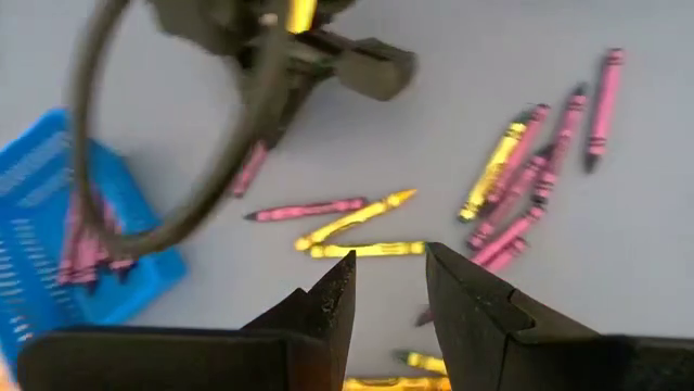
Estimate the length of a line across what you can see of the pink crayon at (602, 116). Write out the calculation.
Physical size ≈ 8.9 cm
Edges: (591, 170), (616, 49)
Size in the image = √((616 − 591)² + (170 − 49)²) = 124 px
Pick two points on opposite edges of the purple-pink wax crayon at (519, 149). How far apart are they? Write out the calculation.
Physical size ≈ 8.1 cm
Edges: (491, 205), (544, 104)
Size in the image = √((544 − 491)² + (205 − 104)²) = 114 px
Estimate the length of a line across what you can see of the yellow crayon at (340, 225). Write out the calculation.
Physical size ≈ 9.6 cm
Edges: (295, 247), (415, 190)
Size in the image = √((415 − 295)² + (247 − 190)²) = 133 px
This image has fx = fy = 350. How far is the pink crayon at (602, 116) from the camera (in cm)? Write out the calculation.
Distance = focal length × physical size ÷ size in the image = 350 × 8.9 ÷ 124 = 25.1 cm
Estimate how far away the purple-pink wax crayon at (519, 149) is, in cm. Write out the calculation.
Distance = focal length × physical size ÷ size in the image = 350 × 8.1 ÷ 114 = 24.9 cm
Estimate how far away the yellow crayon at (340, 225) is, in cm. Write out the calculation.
Distance = focal length × physical size ÷ size in the image = 350 × 9.6 ÷ 133 = 25.3 cm
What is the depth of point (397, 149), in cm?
26.2
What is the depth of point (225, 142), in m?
0.28
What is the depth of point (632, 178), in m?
0.23
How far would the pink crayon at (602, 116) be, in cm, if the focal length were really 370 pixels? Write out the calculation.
Distance = focal length × physical size ÷ size in the image = 370 × 8.9 ÷ 124 = 26.6 cm
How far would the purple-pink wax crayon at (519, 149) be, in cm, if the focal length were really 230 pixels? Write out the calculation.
Distance = focal length × physical size ÷ size in the image = 230 × 8.1 ÷ 114 = 16.3 cm
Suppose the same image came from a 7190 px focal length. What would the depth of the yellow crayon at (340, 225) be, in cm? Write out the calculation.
Distance = focal length × physical size ÷ size in the image = 7190 × 9.6 ÷ 133 = 519.0 cm
